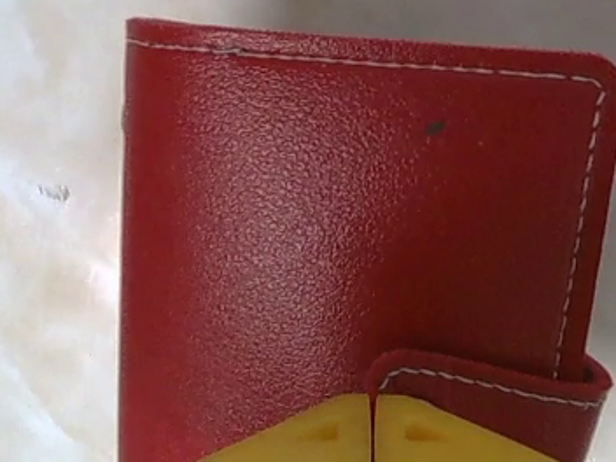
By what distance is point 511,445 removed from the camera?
0.249ft

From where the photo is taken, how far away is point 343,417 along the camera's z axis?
8.5 centimetres

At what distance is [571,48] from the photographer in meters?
0.12

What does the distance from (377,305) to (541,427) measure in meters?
0.03

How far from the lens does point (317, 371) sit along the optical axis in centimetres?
10.2

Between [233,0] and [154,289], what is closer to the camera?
[154,289]

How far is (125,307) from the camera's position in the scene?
0.377 ft

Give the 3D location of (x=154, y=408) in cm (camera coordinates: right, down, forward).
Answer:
(-2.4, 2.8, 11.3)

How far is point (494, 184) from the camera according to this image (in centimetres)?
8.8

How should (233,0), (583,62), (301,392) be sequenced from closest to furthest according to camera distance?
(583,62) → (301,392) → (233,0)

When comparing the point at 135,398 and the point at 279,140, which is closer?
the point at 279,140

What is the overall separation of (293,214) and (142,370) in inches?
1.49

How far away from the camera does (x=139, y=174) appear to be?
0.348ft

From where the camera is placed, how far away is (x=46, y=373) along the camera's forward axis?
0.17 metres

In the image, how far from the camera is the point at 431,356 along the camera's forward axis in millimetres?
92

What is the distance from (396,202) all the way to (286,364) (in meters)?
0.03

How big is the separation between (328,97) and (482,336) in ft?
0.13

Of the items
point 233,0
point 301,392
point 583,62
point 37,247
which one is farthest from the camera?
point 37,247

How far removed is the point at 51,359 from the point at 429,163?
113 mm

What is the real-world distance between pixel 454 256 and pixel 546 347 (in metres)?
0.02

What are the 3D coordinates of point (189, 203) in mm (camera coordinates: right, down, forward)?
(-17, -4, 102)

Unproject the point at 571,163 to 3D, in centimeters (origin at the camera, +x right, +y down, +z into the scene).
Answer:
(3.4, -0.9, 8.5)

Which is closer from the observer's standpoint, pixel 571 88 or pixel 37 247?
pixel 571 88
